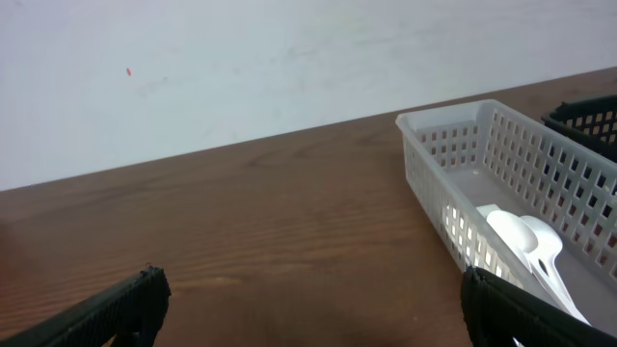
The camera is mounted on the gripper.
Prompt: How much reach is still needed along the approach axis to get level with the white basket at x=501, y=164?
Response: 27.3 centimetres

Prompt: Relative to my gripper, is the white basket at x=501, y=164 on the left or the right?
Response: Right

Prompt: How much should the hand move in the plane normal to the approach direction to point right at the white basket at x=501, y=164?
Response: 23.1 centimetres right, then 8.3 centimetres down

